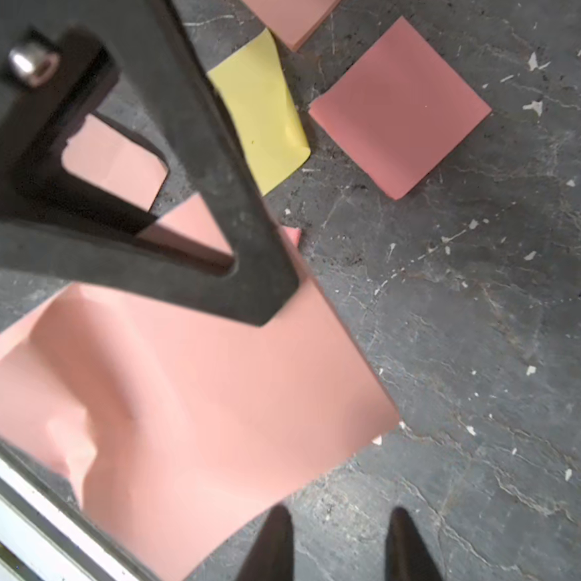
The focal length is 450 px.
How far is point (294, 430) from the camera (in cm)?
11.6
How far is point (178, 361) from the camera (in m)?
0.11
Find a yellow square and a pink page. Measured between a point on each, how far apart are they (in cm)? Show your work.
Yellow square: at (249, 79), depth ≈ 27.2 cm
Pink page: at (400, 109), depth ≈ 26.4 cm
Offset across the image ≈ 9.2 cm
Depth offset = 27.2 - 26.4 = 0.8 cm
Distance = √(offset across the image² + depth offset²) = √(9.2² + 0.8²) = 9.2 cm
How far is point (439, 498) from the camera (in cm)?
26.7
